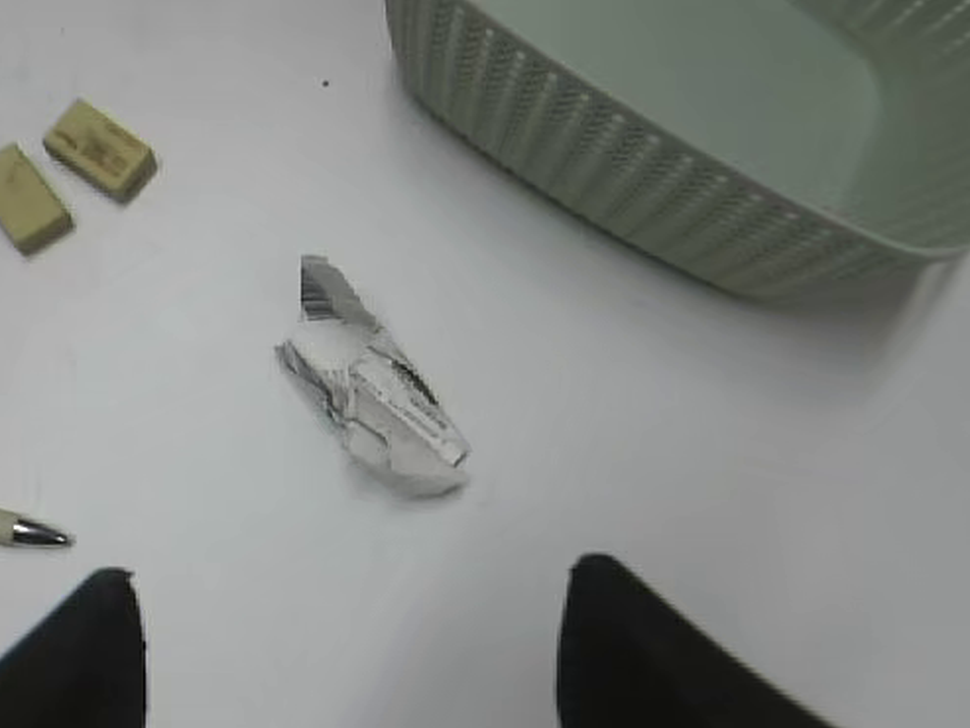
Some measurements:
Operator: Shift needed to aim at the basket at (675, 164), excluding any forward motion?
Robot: right by 10 centimeters and up by 3 centimeters
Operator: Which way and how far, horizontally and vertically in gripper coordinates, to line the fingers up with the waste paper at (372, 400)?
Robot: right by 1 centimeter and down by 6 centimeters
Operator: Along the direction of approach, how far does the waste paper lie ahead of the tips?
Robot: about 21 centimeters
